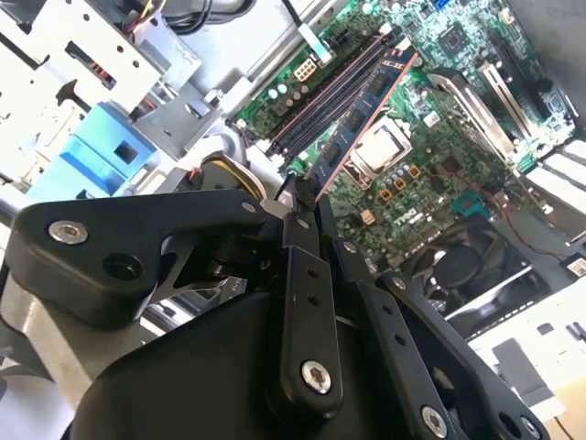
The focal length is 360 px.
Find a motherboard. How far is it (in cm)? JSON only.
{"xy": [477, 110], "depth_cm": 27.9}
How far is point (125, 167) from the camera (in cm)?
21.2
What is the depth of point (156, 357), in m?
0.060
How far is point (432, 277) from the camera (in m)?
0.328
